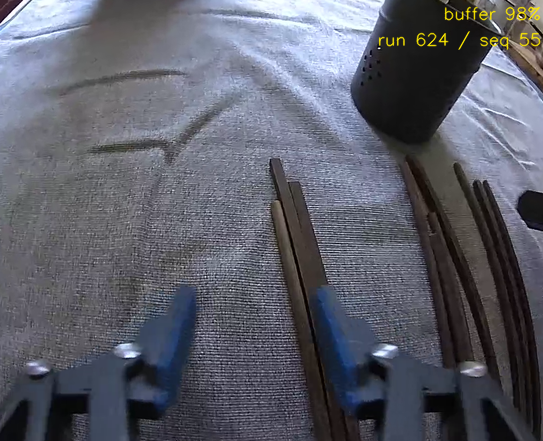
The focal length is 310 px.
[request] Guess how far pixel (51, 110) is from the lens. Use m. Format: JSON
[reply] {"result_m": 0.164}
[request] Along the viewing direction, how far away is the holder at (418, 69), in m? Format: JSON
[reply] {"result_m": 0.152}
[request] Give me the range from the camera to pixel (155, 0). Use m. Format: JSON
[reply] {"result_m": 0.258}
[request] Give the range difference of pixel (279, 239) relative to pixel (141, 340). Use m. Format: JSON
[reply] {"result_m": 0.068}
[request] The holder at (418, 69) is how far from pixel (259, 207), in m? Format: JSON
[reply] {"result_m": 0.124}
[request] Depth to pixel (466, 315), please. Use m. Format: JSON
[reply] {"result_m": 0.145}
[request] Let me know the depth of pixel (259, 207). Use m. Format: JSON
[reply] {"result_m": 0.155}
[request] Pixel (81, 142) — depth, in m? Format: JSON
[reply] {"result_m": 0.156}
